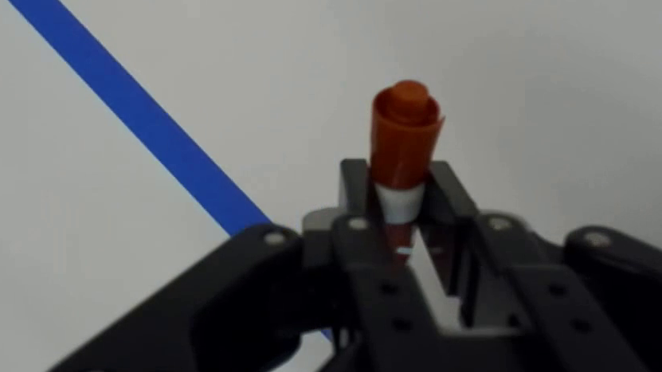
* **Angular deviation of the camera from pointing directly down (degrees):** 19 deg
